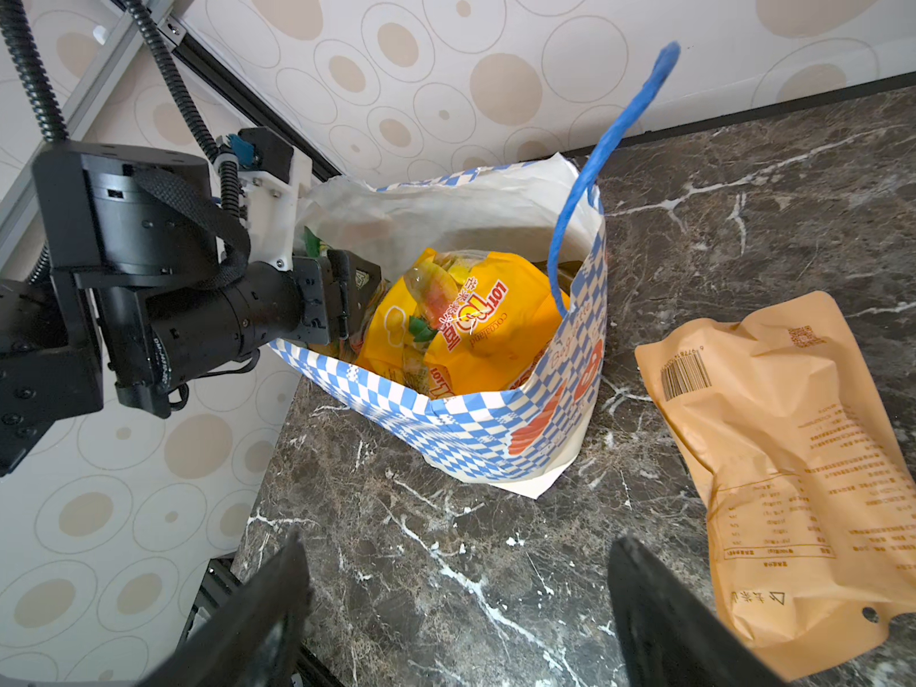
1. After releasing the flat tan-orange pouch, which way in the camera image should the wrist move to get to the yellow-orange packet at column 483, row 332, left or right? Return JSON.
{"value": "left"}
2. Suppose the robot is aiming for the yellow-orange packet at column 483, row 332 but is positioned above the flat tan-orange pouch by mistake. To fix this, should it move right or left? Return JSON.
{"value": "left"}
3. Viewed upside down, would the flat tan-orange pouch look higher in the photo than the yellow-orange packet at column 483, row 332? Return JSON.
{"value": "yes"}
